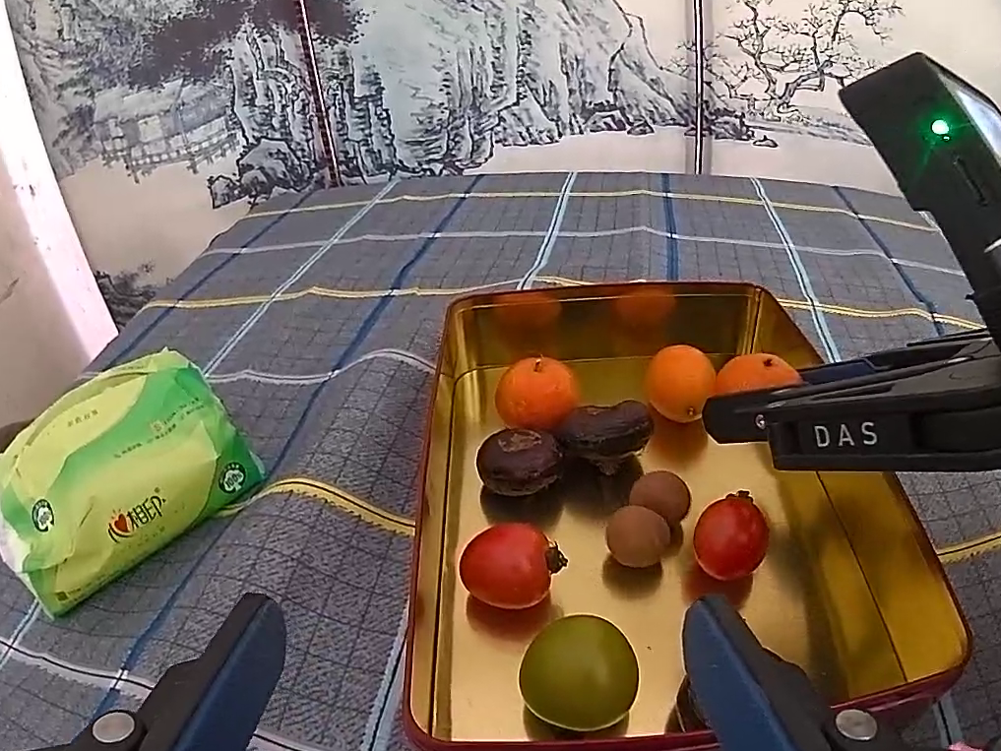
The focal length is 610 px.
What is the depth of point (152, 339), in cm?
43.5
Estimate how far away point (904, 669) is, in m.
0.172
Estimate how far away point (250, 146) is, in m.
0.730
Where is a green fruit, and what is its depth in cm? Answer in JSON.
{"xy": [578, 665], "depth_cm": 17.1}
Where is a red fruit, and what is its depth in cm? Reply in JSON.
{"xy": [507, 563], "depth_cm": 20.9}
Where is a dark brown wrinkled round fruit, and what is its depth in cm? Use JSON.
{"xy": [638, 536], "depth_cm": 22.5}
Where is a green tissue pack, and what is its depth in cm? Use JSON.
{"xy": [135, 457], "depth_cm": 24.2}
